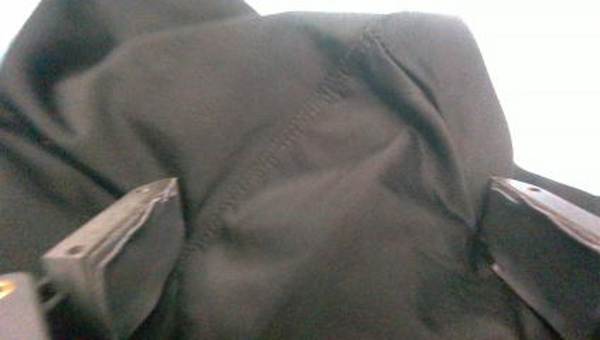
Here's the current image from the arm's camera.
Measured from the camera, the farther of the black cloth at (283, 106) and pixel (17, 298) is the black cloth at (283, 106).
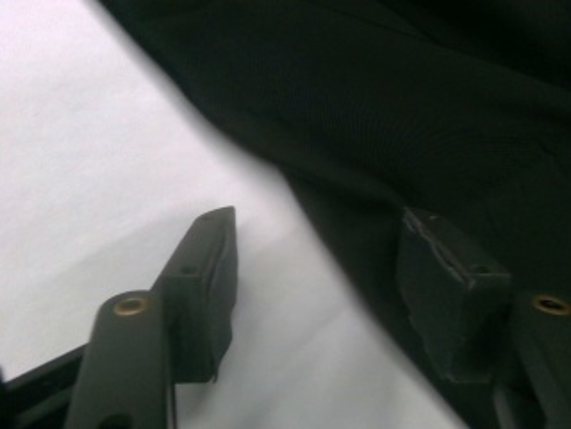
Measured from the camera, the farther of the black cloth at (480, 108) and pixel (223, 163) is the black cloth at (480, 108).
